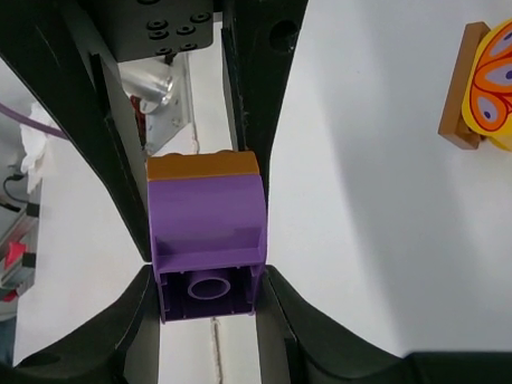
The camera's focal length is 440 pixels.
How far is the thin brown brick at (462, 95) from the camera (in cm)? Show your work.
Actual size ≈ 6.7 cm
Endpoints: (458, 146), (468, 24)
Size in pixels = √((468 − 458)² + (146 − 24)²) = 122 px
Depth = focal length × actual size / size in pixels = 440 × 6.7 / 122 = 24.2 cm
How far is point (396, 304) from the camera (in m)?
0.273
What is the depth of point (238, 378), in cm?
36.8
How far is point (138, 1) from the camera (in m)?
0.130
